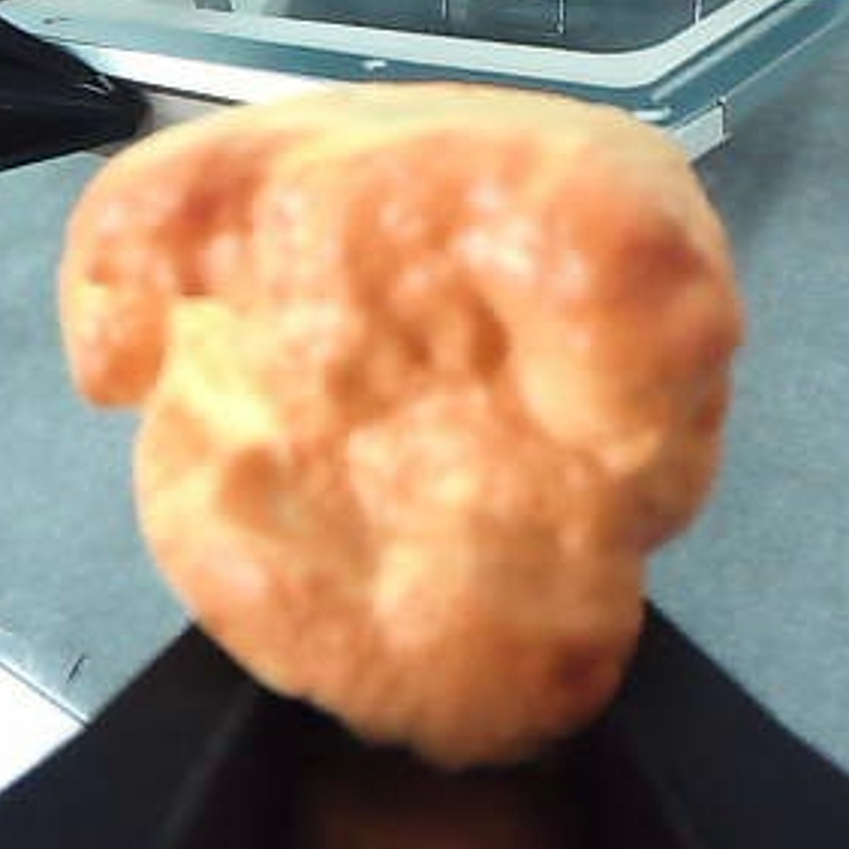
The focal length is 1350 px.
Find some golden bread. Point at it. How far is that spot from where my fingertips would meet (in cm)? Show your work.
Where the fingertips would meet: at (432, 571), depth ≈ 12.3 cm
Golden bread: at (416, 404), depth ≈ 8.1 cm
Ahead = object depth - fingertip depth = 8.1 - 12.3 = -4.2 cm
Right of the fingertips ≈ -0.1 cm
Down from the fingertips ≈ -2.0 cm
Distance = √(ahead² + right² + down²) = √((-4.2)² + (-0.1)² + (-2.0)²) = 4.7 cm
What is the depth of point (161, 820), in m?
0.075
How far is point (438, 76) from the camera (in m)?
0.332
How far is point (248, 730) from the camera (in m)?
0.088
